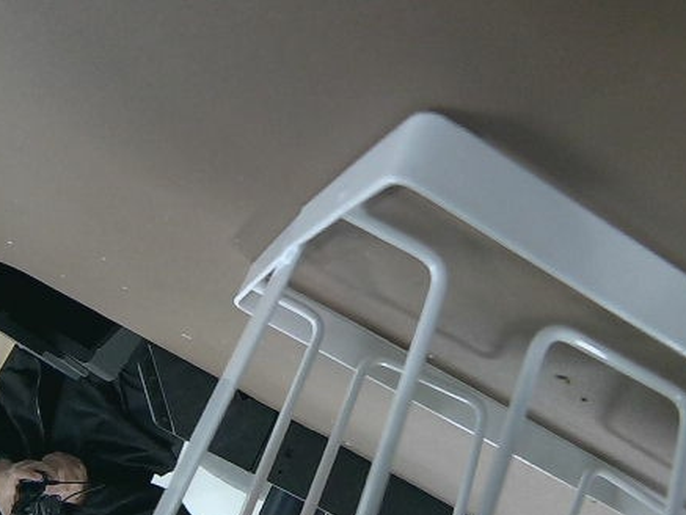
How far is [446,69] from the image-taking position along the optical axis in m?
0.116

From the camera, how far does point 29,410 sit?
130.4 centimetres

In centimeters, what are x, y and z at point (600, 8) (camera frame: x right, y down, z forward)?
(3.2, -3.1, 9.4)

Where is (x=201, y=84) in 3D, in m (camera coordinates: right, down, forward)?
(-0.029, -0.035, 0.151)

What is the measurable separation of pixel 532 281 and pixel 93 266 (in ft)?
0.783

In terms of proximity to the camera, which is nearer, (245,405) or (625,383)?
(625,383)

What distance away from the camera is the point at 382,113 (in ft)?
0.439

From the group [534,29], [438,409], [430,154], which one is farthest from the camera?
[438,409]

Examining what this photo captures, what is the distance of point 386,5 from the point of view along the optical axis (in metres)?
0.109

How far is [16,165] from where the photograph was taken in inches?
9.92

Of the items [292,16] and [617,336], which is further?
[617,336]

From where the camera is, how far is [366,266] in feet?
0.656

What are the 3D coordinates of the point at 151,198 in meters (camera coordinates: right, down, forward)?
(-0.059, -0.018, 0.225)

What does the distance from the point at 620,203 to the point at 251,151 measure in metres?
0.081

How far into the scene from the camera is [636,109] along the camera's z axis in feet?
0.350

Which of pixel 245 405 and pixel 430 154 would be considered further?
pixel 245 405

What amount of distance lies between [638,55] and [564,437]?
0.193 metres

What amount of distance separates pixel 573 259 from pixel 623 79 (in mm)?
36

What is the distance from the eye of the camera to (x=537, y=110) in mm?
116

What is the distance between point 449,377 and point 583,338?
3.31 inches

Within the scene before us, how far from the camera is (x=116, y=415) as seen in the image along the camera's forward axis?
131.3 centimetres

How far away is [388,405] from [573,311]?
18.5cm

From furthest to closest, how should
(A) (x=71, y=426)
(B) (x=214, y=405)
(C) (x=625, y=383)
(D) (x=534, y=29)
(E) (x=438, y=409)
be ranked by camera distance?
(A) (x=71, y=426)
(E) (x=438, y=409)
(C) (x=625, y=383)
(B) (x=214, y=405)
(D) (x=534, y=29)
